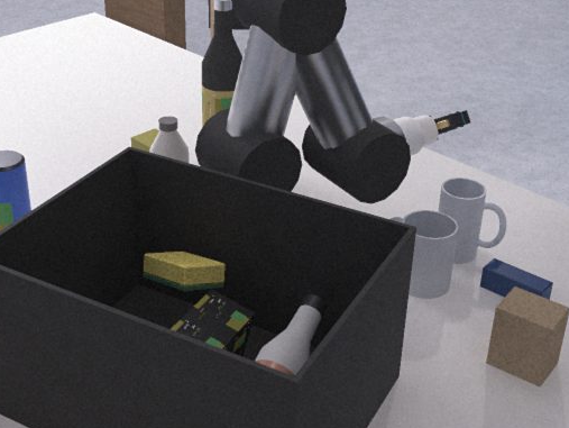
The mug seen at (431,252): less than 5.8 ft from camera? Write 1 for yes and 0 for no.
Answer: 1
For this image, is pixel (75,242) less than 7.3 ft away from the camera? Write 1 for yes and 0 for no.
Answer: 1
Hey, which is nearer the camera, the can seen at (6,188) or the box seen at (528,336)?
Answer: box
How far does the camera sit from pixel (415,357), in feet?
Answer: 3.8
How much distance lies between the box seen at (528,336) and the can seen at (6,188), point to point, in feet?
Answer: 2.5
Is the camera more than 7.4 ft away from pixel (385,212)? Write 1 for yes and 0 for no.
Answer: 0
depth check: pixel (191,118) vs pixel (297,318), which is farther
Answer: pixel (191,118)
